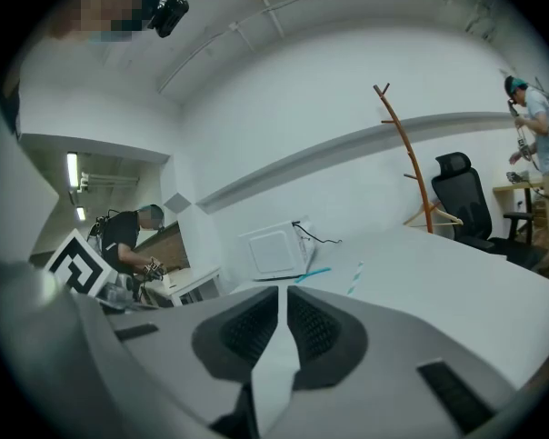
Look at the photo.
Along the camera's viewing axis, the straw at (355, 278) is 41.2 cm out.
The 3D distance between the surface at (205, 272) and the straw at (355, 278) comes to 122.5 cm.
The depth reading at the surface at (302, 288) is 9.6 cm.
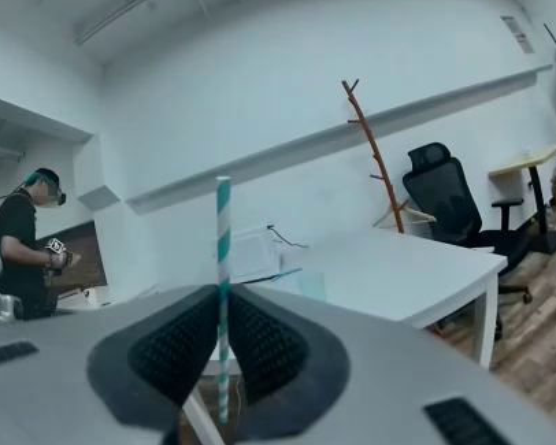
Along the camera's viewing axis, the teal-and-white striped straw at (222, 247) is 10.2 cm out.
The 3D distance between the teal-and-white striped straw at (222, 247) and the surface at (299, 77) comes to 164.1 cm.
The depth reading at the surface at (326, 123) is 135.7 cm.
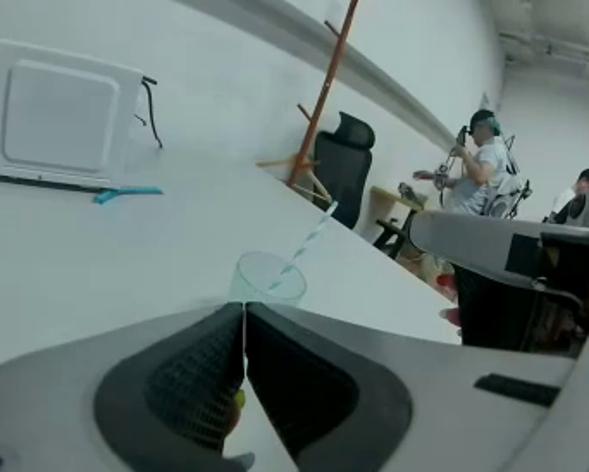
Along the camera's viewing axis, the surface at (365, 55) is 120.4 cm out.
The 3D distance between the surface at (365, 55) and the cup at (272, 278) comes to 142.3 cm.
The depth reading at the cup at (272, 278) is 29.3 cm.
